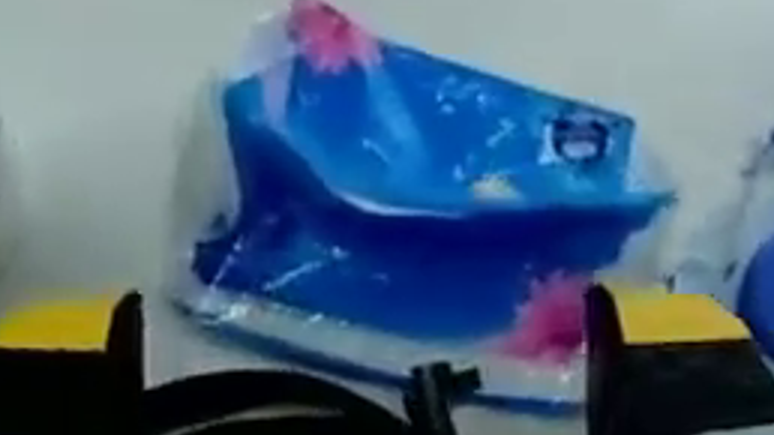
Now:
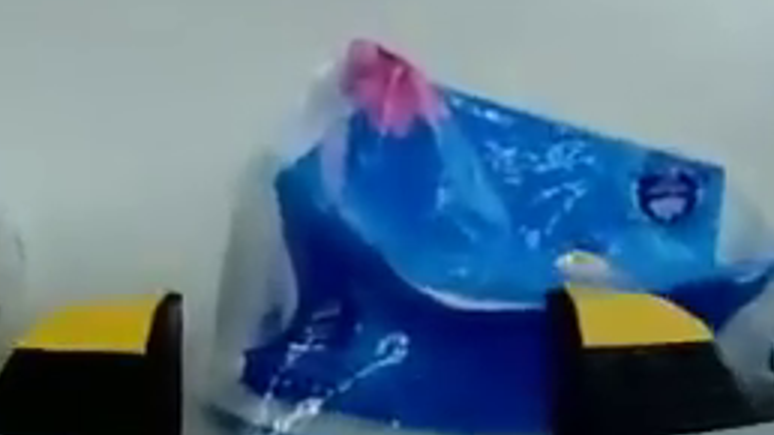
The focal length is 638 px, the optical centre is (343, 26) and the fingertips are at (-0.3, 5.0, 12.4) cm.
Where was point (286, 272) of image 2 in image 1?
[232, 182]
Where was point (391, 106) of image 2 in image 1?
[328, 50]
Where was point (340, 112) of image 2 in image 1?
[283, 54]
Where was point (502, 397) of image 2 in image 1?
[414, 295]
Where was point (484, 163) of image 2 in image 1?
[410, 102]
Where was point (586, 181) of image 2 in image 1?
[504, 122]
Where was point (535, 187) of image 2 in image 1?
[457, 124]
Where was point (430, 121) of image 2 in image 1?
[364, 64]
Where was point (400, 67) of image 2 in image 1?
[338, 19]
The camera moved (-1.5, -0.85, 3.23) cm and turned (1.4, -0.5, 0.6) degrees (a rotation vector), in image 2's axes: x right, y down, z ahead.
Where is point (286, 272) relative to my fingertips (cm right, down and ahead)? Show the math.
Match in image 1: (232, 182)
Lens distortion: too large to triangulate
Depth ≈ 13.5 cm
Right of the camera ≈ -1.3 cm
Down from the camera ≈ 5.5 cm
From the fingertips = (right, down, depth) - fingertips = (-1.3, 5.5, 13.5) - (-0.3, 5.0, 12.4) = (-1.0, 0.5, 1.1) cm
Between the fingers? maybe
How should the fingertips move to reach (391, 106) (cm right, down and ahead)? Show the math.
Match in image 1: (328, 50)
Lens distortion: small
Without the rotation = (328, 50) rotated by (-1.4, 0.5, -0.6) degrees = (334, 66)
Disparity in x = 334 - 391 = -57 px
Pixels from centre = 334 - 343 = -9 px
Depth = (focal length · move right - pixels from centre · move ahead) / disparity = (638 · (-1.5) - (-9) · 3.23) / (-57) = (-957 - (-29.07)) / (-57) = -927.93 / (-57) = 16.3 cm
Right of the camera = (x - centre x) · depth / focal length = (391 - 343) · 16.3 / 638 = 1.2 cm
Down from the camera = (y - centre y) · depth / focal length = (106 - 26) · 16.3 / 638 = 2.0 cm
From the fingertips = (right, down, depth) - fingertips = (1.2, 2.0, 16.3) - (-0.3, 5.0, 12.4) = (1.5, -3.0, 3.9) cm
Between the fingers? no
